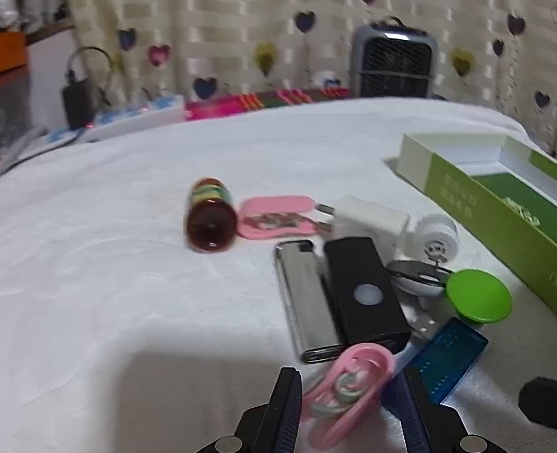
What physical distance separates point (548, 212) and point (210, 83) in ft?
1.95

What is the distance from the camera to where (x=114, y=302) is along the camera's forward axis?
18.0cm

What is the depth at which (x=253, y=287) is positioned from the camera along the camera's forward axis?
0.613 ft

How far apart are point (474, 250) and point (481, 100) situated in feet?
2.45

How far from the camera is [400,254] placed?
0.613 feet

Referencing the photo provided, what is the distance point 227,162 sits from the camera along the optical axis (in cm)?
30.6

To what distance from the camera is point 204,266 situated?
20.0 centimetres

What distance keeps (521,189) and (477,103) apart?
0.62m

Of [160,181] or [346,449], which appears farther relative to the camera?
[160,181]

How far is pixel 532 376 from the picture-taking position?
0.13 meters

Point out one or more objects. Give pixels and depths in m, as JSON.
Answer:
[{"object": "blue translucent case", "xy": [448, 358], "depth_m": 0.127}, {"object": "pink clip", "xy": [347, 393], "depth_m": 0.119}, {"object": "white cloth", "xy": [62, 310], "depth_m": 0.176}, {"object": "silver lighter", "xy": [302, 307], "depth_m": 0.161}, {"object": "small dark-red bottle", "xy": [209, 221], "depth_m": 0.194}]

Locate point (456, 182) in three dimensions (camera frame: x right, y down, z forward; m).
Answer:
(0.120, -0.034, 0.220)

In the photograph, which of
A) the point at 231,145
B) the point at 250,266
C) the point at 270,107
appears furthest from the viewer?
the point at 270,107

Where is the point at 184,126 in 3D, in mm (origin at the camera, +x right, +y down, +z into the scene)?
(-112, -117, 390)

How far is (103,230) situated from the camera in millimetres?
234

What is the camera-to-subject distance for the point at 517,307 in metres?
0.16

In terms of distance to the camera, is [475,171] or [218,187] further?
[475,171]

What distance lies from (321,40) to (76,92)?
45.1 cm
